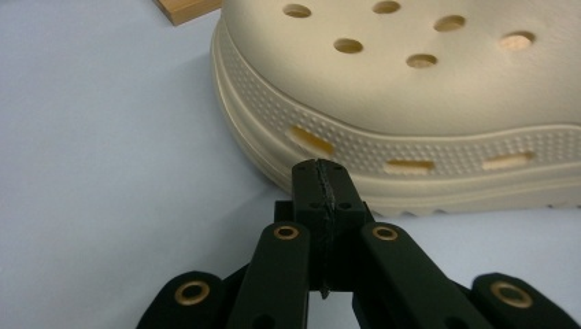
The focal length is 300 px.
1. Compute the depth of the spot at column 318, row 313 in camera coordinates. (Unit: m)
Looks like 0.115 metres.
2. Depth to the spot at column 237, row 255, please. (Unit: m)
It's 0.131 metres away.
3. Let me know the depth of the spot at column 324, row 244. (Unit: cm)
7.9 centimetres.
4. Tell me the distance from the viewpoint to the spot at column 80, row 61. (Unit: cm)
It's about 17.4 centimetres away.
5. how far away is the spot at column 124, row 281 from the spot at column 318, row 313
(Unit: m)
Approximately 0.081 metres.
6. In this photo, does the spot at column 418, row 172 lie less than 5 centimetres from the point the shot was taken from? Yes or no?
no
